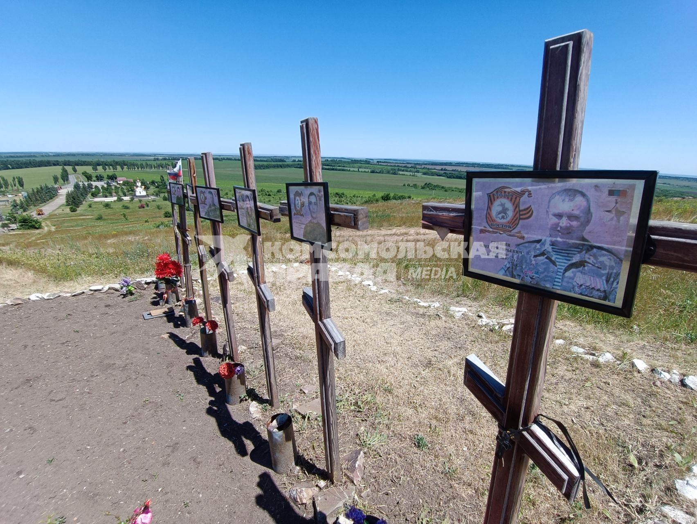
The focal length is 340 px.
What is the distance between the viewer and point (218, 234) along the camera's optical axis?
15.1 ft

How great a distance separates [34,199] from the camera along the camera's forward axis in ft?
245

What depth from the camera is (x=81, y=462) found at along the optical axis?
10.6 feet

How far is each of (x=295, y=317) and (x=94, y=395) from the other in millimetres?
3177

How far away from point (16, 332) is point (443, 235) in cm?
789

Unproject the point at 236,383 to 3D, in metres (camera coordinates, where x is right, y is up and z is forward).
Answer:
(-1.33, -1.44, 4.00)

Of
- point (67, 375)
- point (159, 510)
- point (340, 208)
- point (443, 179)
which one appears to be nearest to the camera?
point (340, 208)

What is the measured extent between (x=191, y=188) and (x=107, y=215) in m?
61.6

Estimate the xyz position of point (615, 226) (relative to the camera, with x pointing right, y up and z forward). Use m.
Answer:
(0.84, 0.11, 1.06)

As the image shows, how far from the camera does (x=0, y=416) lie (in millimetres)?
3895

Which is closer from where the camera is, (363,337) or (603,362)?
(603,362)

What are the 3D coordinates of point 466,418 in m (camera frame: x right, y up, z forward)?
(1.26, -1.66, 3.59)

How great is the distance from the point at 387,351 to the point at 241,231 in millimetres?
12318

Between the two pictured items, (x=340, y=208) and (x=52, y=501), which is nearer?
(x=340, y=208)

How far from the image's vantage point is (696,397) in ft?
11.8

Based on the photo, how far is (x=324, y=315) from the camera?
8.75 ft

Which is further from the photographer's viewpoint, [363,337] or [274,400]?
[363,337]

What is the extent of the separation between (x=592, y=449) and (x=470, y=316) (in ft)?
10.1

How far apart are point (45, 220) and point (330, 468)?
6578cm

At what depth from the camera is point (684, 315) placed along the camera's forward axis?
5.13 metres

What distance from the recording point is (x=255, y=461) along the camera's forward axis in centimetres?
326

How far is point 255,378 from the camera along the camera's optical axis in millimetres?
4605

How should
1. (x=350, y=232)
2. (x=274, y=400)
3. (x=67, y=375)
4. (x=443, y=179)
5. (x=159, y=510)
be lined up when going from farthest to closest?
1. (x=443, y=179)
2. (x=350, y=232)
3. (x=67, y=375)
4. (x=274, y=400)
5. (x=159, y=510)
